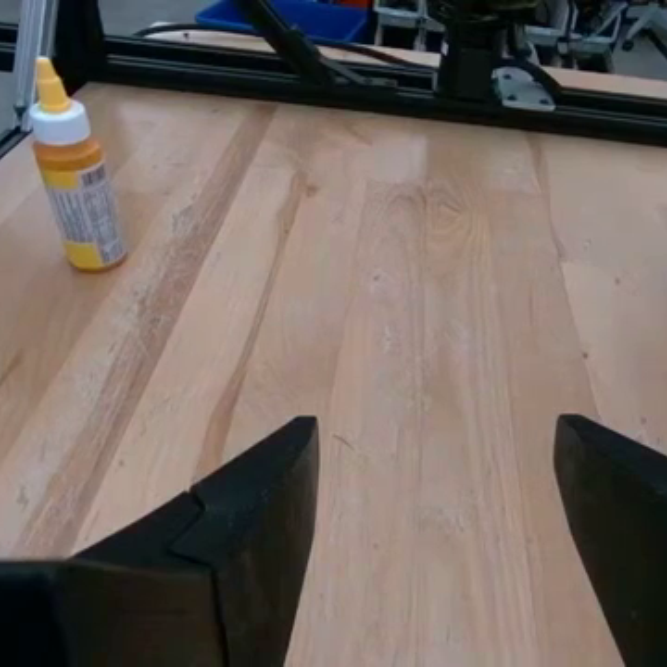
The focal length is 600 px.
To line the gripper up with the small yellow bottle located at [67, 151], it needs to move 17 cm left.
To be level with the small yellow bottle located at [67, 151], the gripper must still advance 23 cm.
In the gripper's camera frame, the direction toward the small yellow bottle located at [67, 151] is up.
